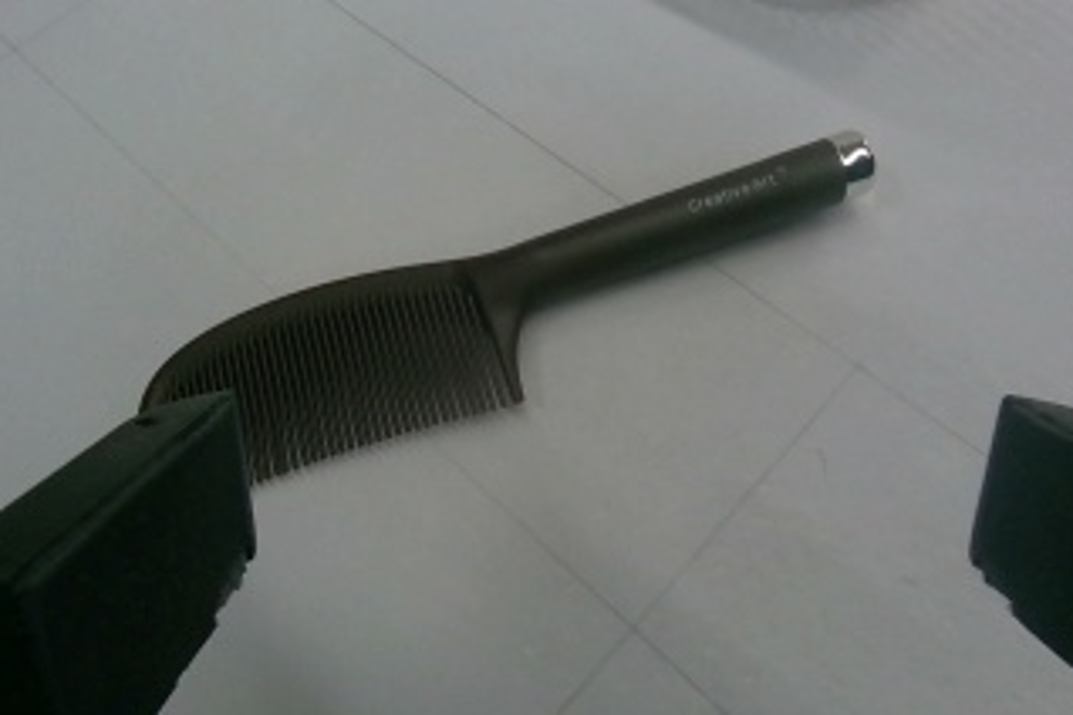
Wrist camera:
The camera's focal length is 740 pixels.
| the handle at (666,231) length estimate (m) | 0.11 |
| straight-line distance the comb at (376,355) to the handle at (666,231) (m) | 0.09 |
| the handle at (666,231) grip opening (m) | 0.02 |
